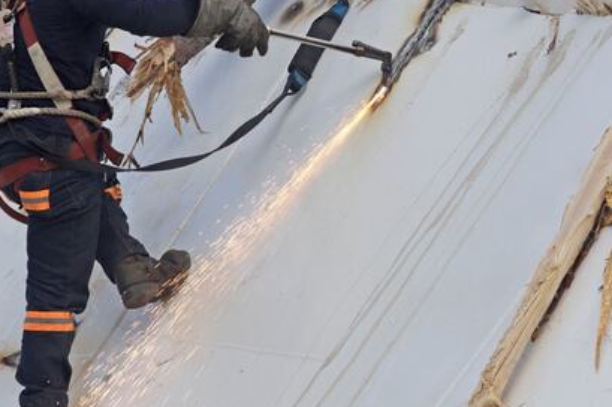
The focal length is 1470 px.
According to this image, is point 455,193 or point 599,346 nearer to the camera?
point 599,346

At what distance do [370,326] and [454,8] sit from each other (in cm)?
130

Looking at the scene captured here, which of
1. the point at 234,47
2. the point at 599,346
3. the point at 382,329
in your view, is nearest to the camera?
the point at 599,346

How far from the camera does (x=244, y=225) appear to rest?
14.8 feet

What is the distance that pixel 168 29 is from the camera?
13.6ft

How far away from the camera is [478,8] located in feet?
14.6

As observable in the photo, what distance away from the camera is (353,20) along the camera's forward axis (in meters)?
4.91

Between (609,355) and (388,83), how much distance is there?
1678 mm

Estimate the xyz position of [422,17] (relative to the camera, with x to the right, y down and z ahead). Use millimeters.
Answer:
(368, -587, 4600)

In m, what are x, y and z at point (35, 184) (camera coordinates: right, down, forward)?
(-0.77, -0.05, 4.24)

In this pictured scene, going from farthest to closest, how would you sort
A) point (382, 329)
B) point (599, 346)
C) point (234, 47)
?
point (234, 47) > point (382, 329) > point (599, 346)

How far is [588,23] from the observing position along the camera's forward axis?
3903 millimetres

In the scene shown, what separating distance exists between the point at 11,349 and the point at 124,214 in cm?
62

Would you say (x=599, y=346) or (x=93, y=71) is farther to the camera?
(x=93, y=71)

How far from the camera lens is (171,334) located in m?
4.33

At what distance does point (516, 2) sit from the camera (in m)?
4.37

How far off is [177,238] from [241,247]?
0.42 m

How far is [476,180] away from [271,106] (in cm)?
104

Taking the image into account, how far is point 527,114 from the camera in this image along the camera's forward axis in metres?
3.85

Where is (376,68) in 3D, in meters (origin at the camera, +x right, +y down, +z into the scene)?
(0.22, -0.42, 4.59)

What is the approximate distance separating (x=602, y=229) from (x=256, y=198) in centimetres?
161

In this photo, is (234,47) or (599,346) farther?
(234,47)

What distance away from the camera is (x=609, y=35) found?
12.4ft
